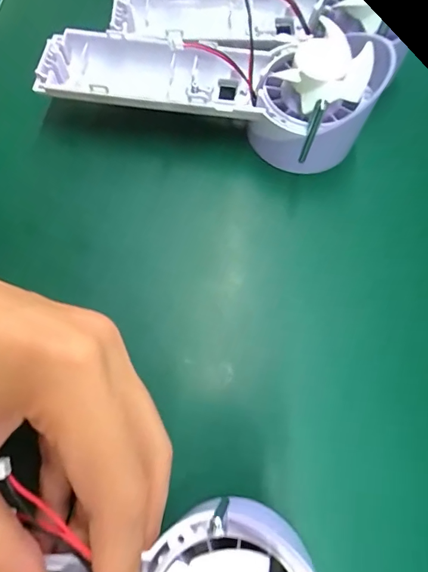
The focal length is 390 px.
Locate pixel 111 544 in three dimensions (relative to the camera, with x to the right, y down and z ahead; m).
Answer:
(-0.029, 0.073, 0.111)

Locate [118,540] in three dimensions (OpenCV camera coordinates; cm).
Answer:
(-2.7, 7.2, 11.1)

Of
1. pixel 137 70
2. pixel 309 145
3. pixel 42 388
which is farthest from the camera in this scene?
pixel 137 70

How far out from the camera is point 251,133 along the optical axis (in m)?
0.214

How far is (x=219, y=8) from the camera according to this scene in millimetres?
228

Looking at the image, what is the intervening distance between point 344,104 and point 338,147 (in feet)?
0.069

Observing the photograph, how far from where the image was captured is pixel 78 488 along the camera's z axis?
0.111 metres

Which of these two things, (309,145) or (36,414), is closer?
(36,414)

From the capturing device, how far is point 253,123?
0.208 meters

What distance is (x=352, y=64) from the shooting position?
0.194 metres

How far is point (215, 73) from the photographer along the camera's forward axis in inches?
8.36

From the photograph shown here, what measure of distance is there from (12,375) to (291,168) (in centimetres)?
17.5

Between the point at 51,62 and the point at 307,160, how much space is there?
0.145 m

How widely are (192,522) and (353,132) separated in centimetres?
19.2

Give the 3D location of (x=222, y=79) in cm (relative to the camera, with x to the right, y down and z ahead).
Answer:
(0.4, -11.4, 21.6)

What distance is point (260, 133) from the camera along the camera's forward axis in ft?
0.684

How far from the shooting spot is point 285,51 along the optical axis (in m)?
0.217

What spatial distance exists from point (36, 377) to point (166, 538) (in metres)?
0.073

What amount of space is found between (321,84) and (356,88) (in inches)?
0.96

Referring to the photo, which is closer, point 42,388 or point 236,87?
point 42,388

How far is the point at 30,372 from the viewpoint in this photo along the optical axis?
10.7 cm

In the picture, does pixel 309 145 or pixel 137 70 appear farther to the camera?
pixel 137 70

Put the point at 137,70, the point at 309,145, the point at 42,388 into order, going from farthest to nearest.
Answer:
the point at 137,70 > the point at 309,145 > the point at 42,388
